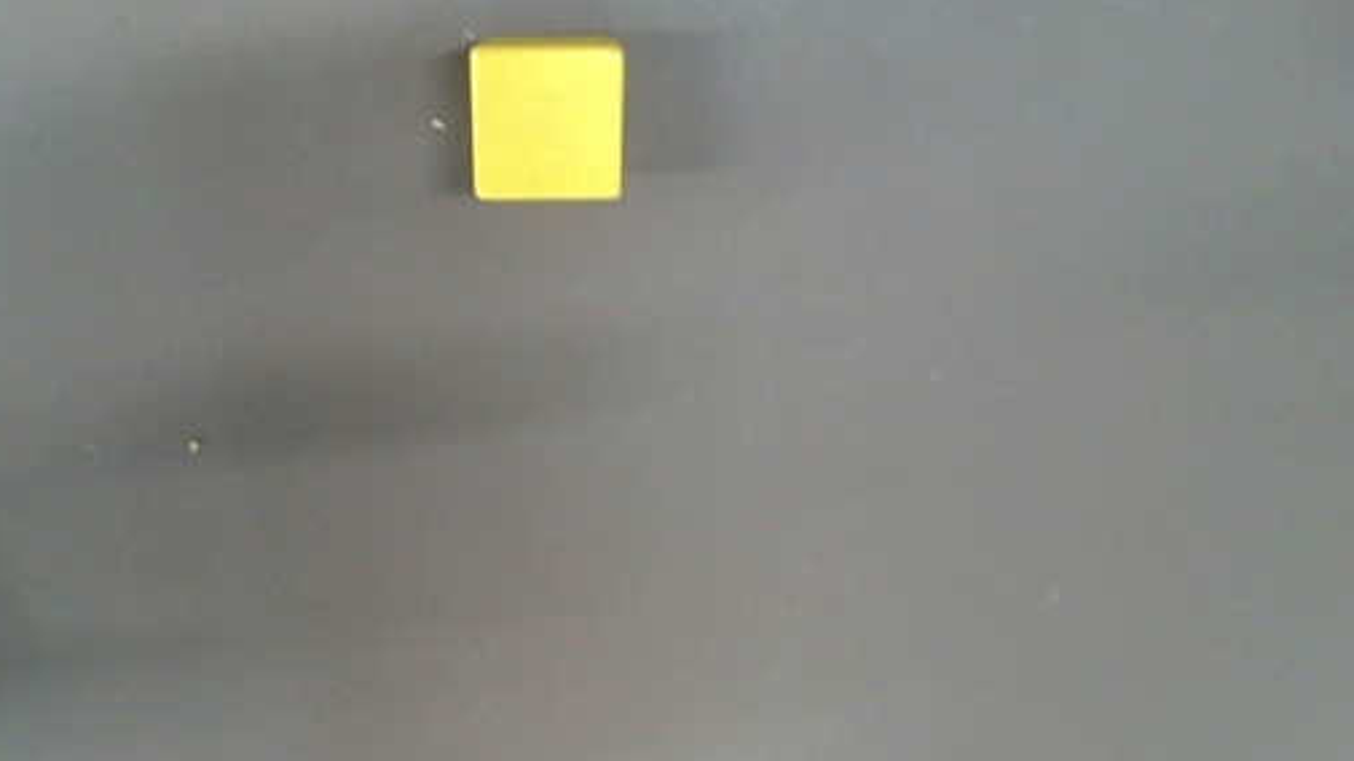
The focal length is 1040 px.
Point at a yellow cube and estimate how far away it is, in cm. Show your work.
Pixel: (548, 92)
Edges: (546, 38), (546, 199)
Size in the image = 199 − 38 = 161 px
Actual size ≈ 5.1 cm
Distance = focal length × actual size ÷ size in the image = 1040 × 5.1 ÷ 161 = 32.9 cm
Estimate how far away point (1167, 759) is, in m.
0.501
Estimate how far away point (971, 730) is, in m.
0.495
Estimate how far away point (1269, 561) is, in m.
0.451
